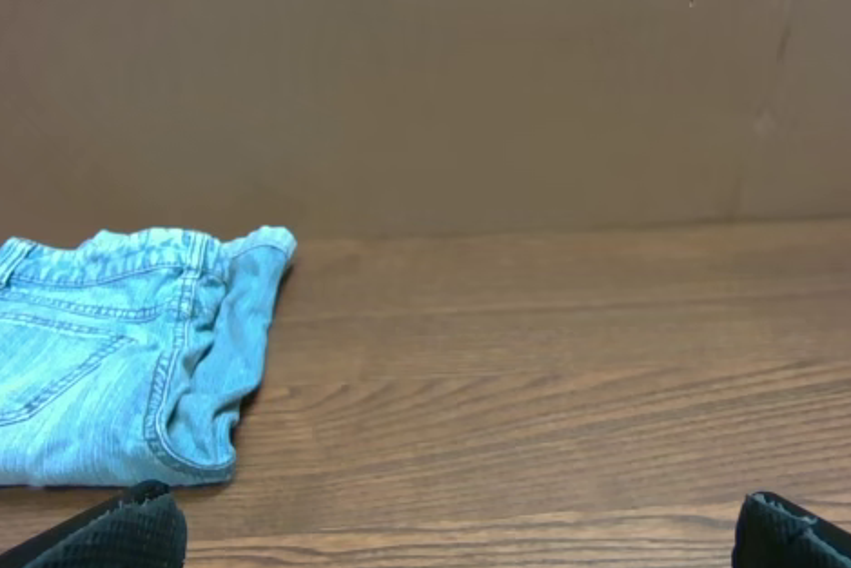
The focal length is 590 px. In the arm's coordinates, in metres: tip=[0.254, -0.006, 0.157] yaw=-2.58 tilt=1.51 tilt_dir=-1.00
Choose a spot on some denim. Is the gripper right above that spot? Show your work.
Denim: pixel (71, 374)
Where the gripper would land: below the image
Error right in the image ≈ -0.236 m
Error up in the image ≈ 0.219 m
Image right, in the arm's axes = (cos(yaw), sin(yaw)) = (cos(-2.58), sin(-2.58)) = (-0.846, -0.533)
Image up, in the arm's axes = (-sin(yaw), cos(yaw)) = (0.533, -0.846)
Move = error right × image right + error up × image up = -0.236 × (-0.846, -0.533) + 0.219 × (0.533, -0.846) = (0.316, -0.059) m
New position = tip + move = (0.254, -0.006) + (0.316, -0.059) = (0.570, -0.065) m
Distance to move = √(0.316² + (-0.059)²) = 0.321 m
Lined up (within 0.02 m)? 0.321 ≥ 0.02, so no
